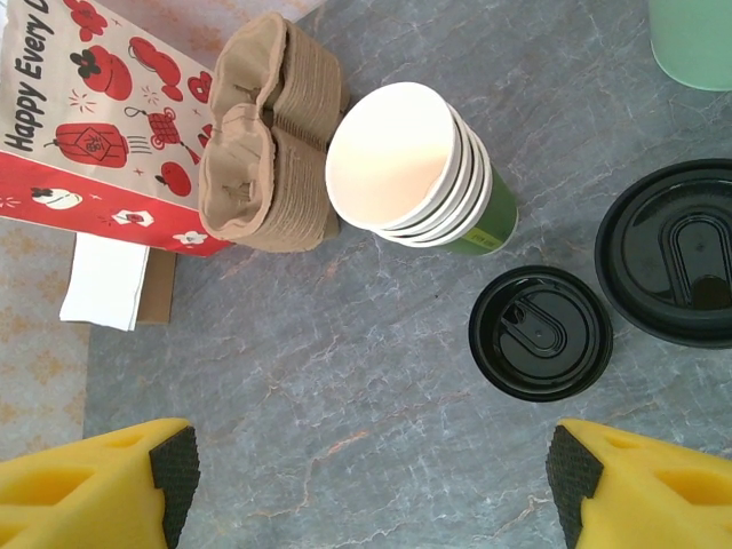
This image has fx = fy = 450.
For a viewer looking at a mirror reflection of this photo, which item sits on the right-hand side, the brown pulp cup carrier near (269, 137) or the loose black lid near (540, 332)? Answer in JSON. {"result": "the brown pulp cup carrier"}
Reading this image like a line of Arabic text, which would you reach first, the loose black lid near (540, 332) or the brown pulp cup carrier near (269, 137)? Answer in JSON. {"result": "the loose black lid"}
If you scatter-plot the objects' pixel coordinates on matplotlib's default y-up axes without inverting them, which of the brown pulp cup carrier near (269, 137) or the loose black lid near (540, 332) is plotted lower? Answer in JSON. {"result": "the brown pulp cup carrier"}
